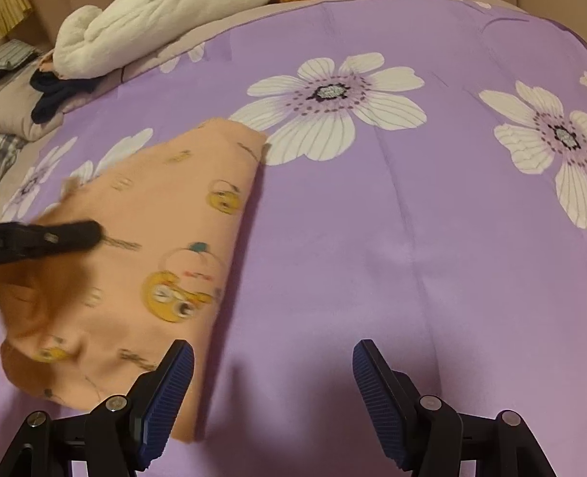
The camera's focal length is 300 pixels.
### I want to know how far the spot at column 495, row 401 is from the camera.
4 inches

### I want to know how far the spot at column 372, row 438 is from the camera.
5 inches

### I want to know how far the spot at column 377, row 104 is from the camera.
11 inches

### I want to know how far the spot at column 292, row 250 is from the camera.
8 inches

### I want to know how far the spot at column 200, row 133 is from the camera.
9 inches

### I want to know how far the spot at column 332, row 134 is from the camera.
11 inches

